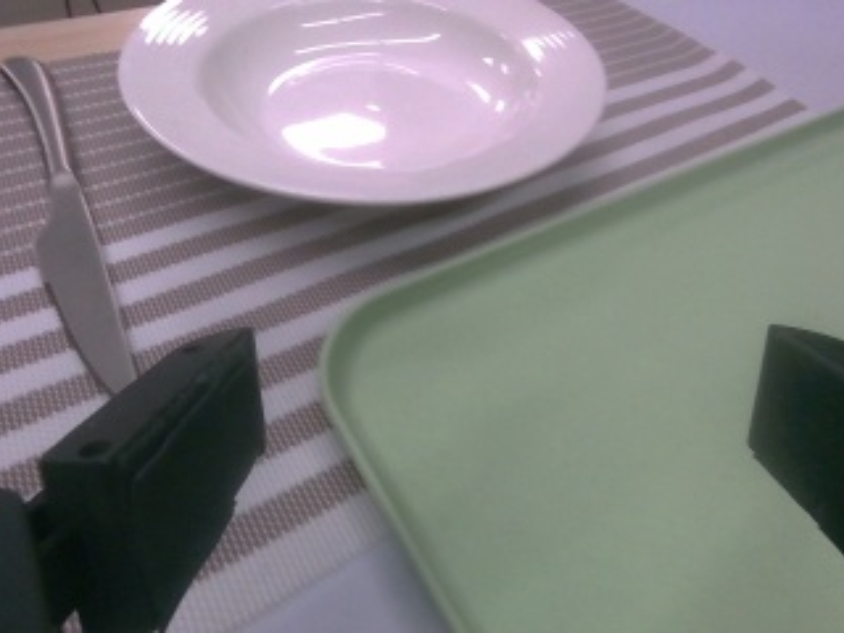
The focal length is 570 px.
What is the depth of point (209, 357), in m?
0.081
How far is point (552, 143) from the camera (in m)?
0.228
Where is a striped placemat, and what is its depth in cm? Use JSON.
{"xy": [230, 257], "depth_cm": 21.5}
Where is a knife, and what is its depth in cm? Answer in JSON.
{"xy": [67, 249], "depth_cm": 20.7}
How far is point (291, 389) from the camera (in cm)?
18.3
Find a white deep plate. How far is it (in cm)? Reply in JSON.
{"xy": [360, 101], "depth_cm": 28.2}
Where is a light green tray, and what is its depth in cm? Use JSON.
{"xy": [542, 375], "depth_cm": 19.3}
